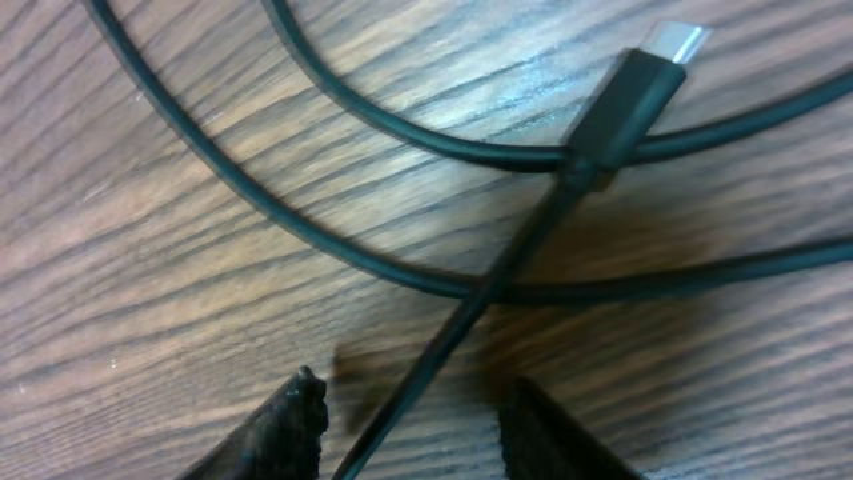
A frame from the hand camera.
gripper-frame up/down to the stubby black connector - up: 6.0 cm
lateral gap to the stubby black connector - right: 3.6 cm
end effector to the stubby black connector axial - 0.8 cm
